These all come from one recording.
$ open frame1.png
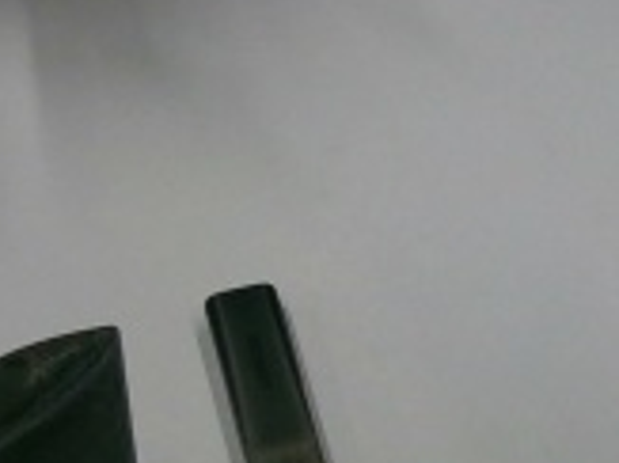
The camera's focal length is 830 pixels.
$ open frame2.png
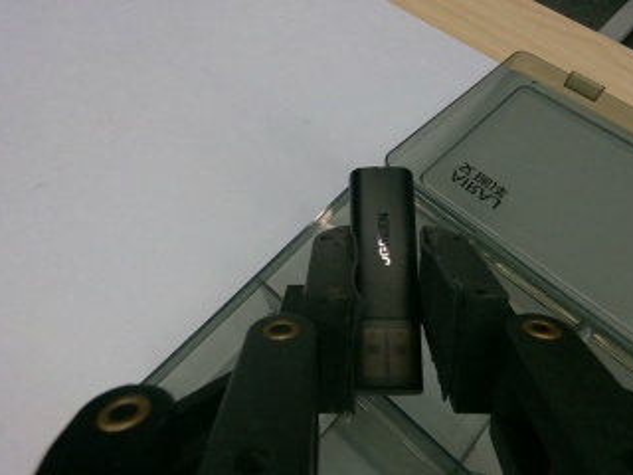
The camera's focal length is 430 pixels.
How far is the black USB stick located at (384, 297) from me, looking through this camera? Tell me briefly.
3.4 inches, roughly.

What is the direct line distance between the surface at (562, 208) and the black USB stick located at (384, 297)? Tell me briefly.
About 5.8 inches.

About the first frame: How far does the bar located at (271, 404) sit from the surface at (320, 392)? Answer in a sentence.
It comes to 0.6 inches.

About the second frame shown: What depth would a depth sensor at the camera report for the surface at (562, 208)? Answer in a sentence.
It's about 7.5 inches away.

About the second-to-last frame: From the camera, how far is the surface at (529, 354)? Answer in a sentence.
That's 8.2 inches.

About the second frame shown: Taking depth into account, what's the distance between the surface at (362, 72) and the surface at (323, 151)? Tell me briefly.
2.4 inches

